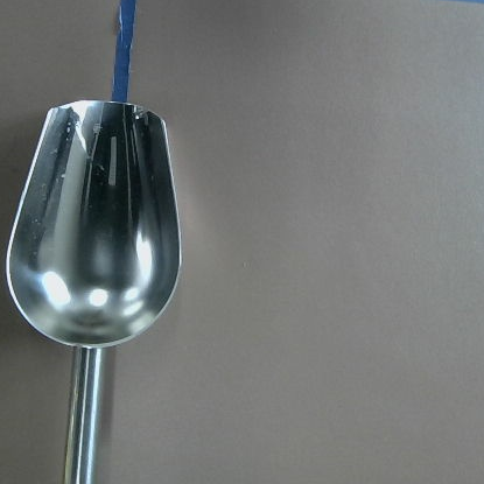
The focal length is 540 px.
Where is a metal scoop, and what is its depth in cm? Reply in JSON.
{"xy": [93, 257], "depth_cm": 32.0}
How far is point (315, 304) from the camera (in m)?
0.35
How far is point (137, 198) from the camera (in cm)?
32.8
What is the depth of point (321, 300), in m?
0.35
